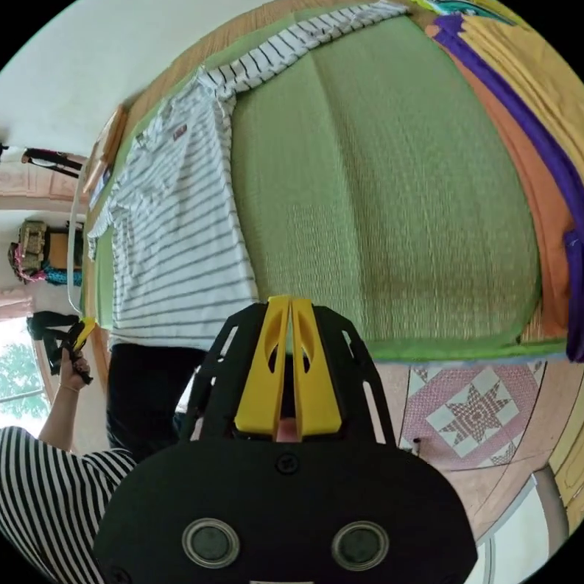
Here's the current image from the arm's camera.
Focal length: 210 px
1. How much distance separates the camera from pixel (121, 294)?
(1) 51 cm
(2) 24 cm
1
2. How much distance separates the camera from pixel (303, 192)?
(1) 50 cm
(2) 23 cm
2
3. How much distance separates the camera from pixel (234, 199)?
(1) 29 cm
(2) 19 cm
1
